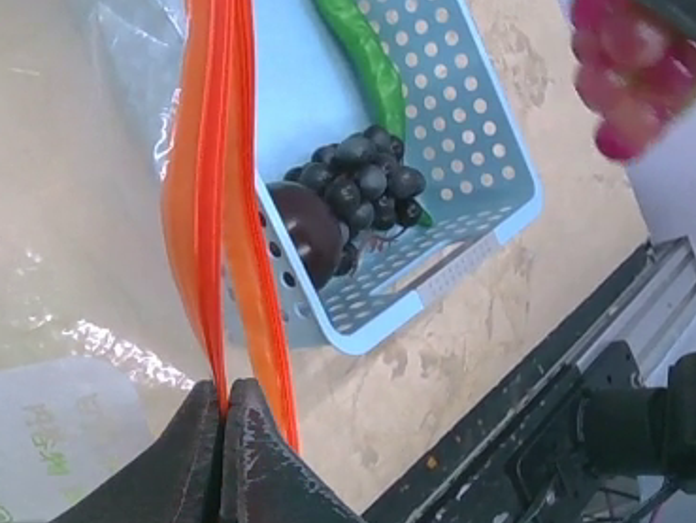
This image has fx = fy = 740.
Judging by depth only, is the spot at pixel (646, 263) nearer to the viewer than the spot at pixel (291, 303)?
Nope
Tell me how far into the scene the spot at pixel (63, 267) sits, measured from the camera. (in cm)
32.6 cm
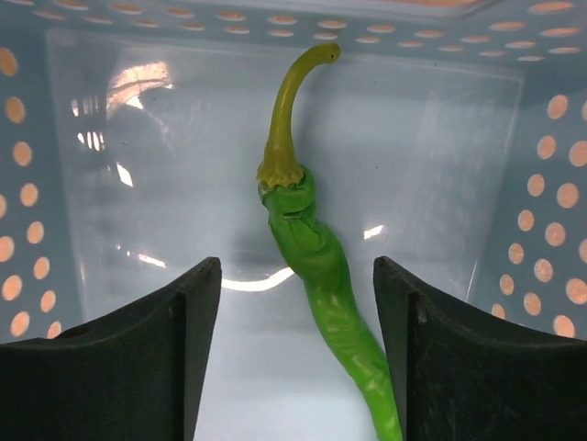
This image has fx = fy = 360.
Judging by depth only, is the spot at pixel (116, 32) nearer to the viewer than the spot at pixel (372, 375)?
Yep
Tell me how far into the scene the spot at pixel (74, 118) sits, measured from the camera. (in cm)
14.3 cm
